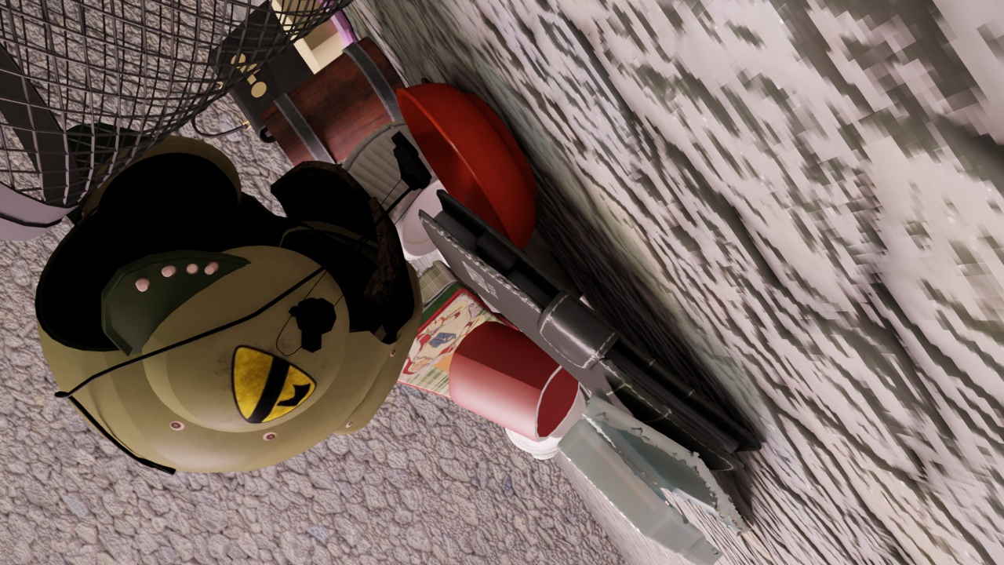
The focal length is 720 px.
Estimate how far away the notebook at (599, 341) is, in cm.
43.0
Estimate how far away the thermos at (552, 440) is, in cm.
89.7
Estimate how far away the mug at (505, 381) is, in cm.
69.0
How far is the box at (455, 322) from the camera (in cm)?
72.3
